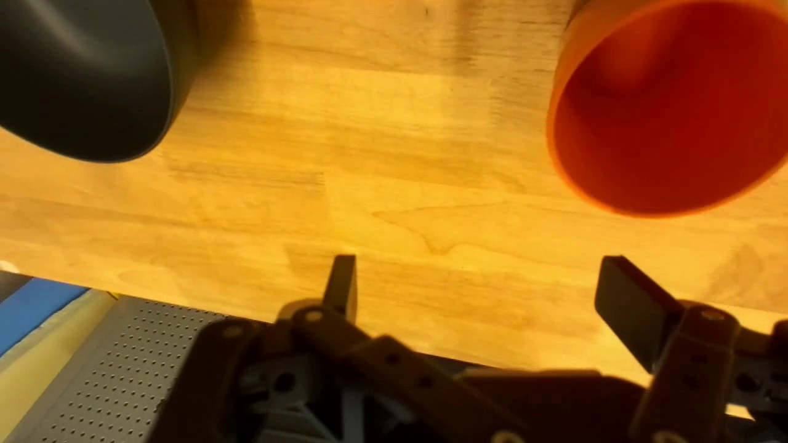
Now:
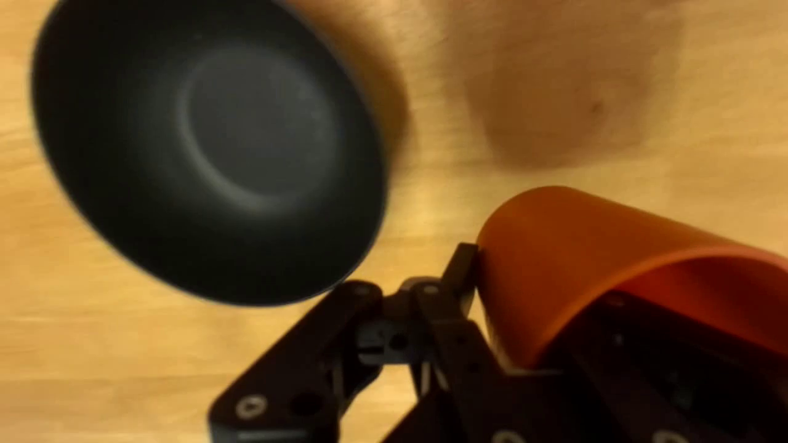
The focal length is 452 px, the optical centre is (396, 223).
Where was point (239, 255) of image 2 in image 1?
[78, 102]
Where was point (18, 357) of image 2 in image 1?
out of view
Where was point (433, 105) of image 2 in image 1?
out of view
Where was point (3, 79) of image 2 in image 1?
out of view
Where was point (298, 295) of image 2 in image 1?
[119, 153]
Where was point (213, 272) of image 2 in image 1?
[46, 116]
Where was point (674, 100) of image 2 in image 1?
[503, 20]
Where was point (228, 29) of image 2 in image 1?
out of view
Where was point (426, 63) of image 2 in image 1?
out of view
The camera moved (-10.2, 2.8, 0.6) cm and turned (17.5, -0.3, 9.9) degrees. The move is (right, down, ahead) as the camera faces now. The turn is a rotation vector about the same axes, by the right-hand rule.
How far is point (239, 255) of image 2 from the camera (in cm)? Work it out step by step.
Match in image 1: (78, 102)
Lens distortion: small
With the camera's turn undone = (78, 102) rotated by (-17.5, 0.3, -9.9) degrees = (82, 297)
Shift in x = 82 - 239 = -157 px
Pixels from centre = 82 - 396 = -314 px
Depth = (focal length · move right - pixels from centre · move ahead) / shift = (452 · (-10.2) - (-314) · 0.6) / (-157) = (-4610.4 - (-188.4)) / (-157) = -4422 / (-157) = 28.2 cm
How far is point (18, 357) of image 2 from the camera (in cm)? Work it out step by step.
Match in image 1: out of view, so can't triangulate
Estimated depth ≈ 42.2 cm
